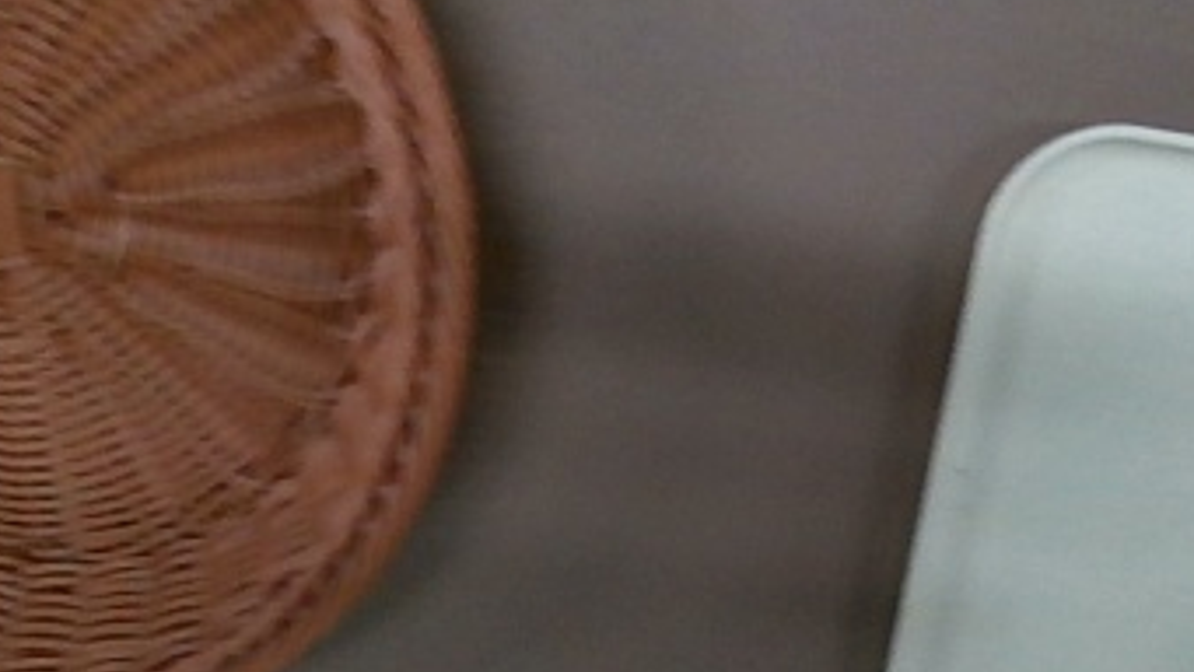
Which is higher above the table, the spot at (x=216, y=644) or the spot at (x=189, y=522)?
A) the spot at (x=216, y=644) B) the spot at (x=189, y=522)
A
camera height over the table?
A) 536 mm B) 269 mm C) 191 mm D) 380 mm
D
